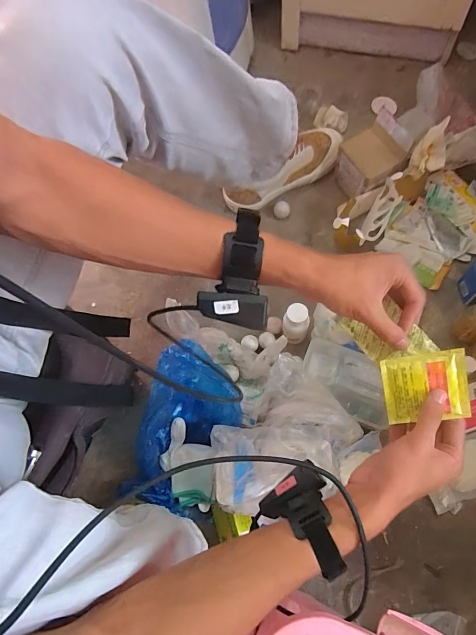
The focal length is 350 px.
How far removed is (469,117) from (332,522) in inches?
34.19

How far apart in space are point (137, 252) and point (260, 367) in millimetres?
304

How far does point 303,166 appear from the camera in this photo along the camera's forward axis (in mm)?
767

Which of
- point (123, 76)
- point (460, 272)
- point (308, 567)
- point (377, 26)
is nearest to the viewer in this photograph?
point (308, 567)

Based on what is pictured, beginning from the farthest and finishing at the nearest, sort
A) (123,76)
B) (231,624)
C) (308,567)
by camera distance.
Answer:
(123,76), (308,567), (231,624)

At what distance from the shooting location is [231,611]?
0.230m

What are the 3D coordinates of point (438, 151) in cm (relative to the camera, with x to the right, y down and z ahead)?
(35.9, -27.6, 65.3)

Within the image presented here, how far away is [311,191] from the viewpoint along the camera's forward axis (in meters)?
0.830

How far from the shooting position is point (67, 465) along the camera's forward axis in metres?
0.483

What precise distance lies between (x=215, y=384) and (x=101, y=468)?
0.827 feet

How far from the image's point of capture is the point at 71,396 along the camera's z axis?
19.15 inches

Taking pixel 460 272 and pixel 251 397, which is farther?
pixel 460 272

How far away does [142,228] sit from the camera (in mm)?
340

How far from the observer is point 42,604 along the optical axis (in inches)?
8.34

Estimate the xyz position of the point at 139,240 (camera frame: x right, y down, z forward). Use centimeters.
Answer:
(-8.0, -5.8, 34.3)

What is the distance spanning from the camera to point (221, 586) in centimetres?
24.5

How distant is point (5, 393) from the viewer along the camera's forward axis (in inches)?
17.34

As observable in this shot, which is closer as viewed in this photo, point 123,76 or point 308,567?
point 308,567

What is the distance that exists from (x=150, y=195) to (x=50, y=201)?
0.074m

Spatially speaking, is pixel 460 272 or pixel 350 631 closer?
pixel 350 631

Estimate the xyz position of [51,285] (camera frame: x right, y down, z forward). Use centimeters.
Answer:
(-21.7, -2.6, 48.5)

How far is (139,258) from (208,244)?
0.064 metres

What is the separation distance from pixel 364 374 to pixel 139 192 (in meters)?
0.415
